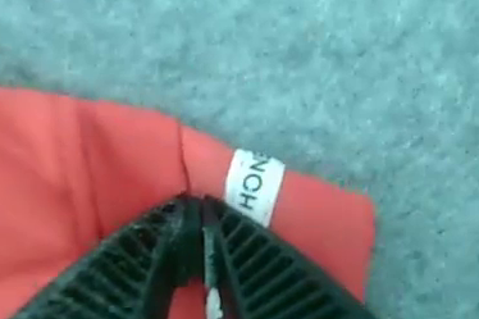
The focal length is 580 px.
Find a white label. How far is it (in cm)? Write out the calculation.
Pixel: (254, 186)
Endpoints: (225, 179), (277, 194)
Apparent size = √((277 − 225)² + (194 − 179)²) = 54 px
Real size ≈ 1.1 cm
Distance = focal length × real size ÷ apparent size = 580 × 1.1 ÷ 54 = 11.8 cm
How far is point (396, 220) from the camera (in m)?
0.12
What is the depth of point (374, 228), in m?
0.12
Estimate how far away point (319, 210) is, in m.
0.12
